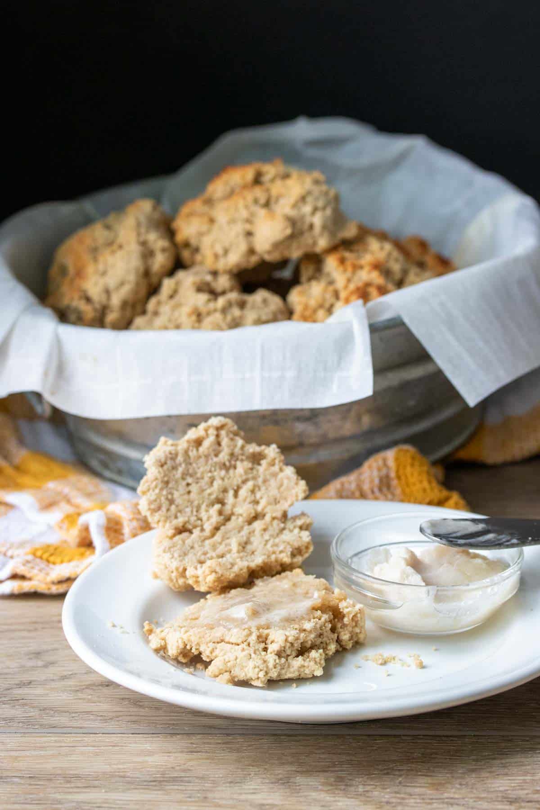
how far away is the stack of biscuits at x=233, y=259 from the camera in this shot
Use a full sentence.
Seen from the camera, the stack of biscuits at x=233, y=259 lies at a depth of 68.2 cm.

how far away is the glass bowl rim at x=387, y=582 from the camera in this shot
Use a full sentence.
Seen from the camera, the glass bowl rim at x=387, y=582 lies at a depth of 50.4 cm.

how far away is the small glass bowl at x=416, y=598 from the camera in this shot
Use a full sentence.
Seen from the camera, the small glass bowl at x=416, y=598 lies at a depth of 50.3 cm.

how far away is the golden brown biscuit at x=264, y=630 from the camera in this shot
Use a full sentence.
Seen from the camera, the golden brown biscuit at x=264, y=630 lies at a depth of 48.7 cm.

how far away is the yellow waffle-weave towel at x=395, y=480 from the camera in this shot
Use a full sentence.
Seen from the camera, the yellow waffle-weave towel at x=395, y=480 lies at a depth of 63.4 cm.

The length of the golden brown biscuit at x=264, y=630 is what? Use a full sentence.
Lengthwise, the golden brown biscuit at x=264, y=630 comes in at around 7.6 cm.

